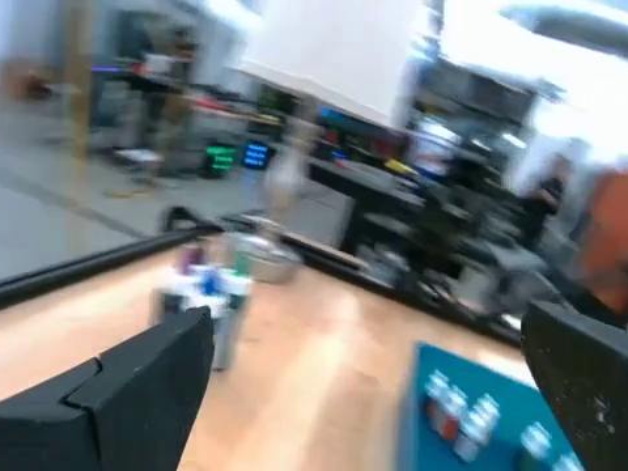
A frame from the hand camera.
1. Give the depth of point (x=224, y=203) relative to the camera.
about 3690 mm
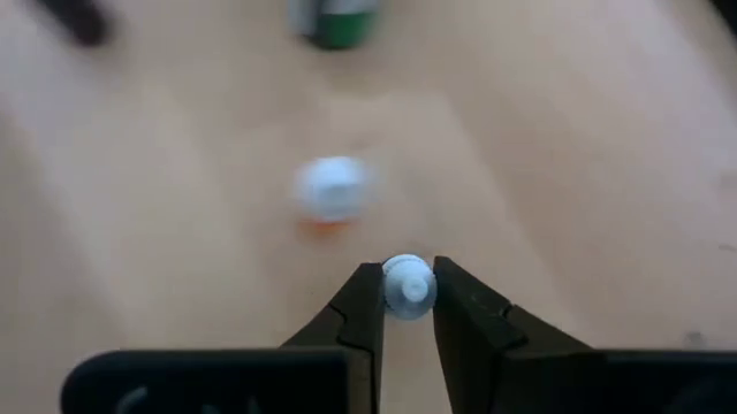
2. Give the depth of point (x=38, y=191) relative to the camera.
about 127 mm
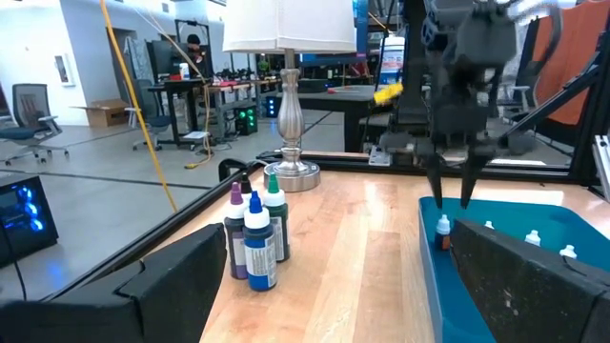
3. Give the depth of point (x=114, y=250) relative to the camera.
about 1860 mm
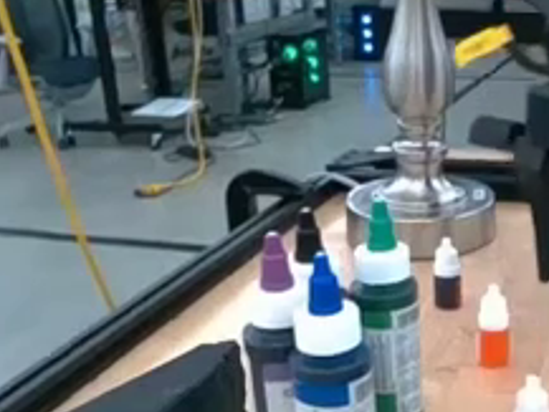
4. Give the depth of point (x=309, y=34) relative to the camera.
about 4629 mm
